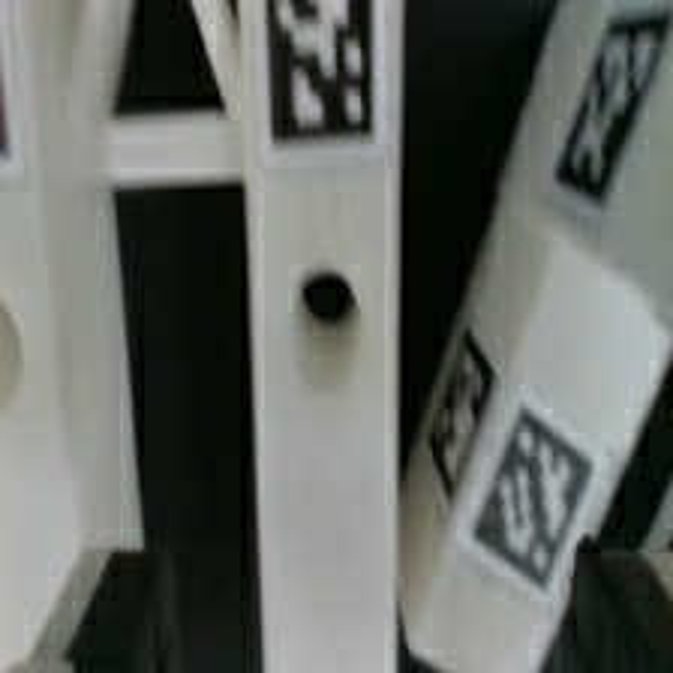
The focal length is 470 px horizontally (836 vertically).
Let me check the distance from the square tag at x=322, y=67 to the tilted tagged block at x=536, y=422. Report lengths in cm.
6.0 cm
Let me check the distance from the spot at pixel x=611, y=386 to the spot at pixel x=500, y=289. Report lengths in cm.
2.5 cm
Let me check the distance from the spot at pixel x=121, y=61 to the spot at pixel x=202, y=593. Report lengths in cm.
8.5 cm
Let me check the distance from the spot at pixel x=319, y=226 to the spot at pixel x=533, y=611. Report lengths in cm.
6.9 cm
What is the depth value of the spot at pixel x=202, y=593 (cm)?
14.1 cm
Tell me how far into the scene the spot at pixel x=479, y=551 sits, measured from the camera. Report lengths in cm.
10.6 cm
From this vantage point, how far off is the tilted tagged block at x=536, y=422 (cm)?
10.1 cm
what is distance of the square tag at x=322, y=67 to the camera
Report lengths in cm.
9.0 cm
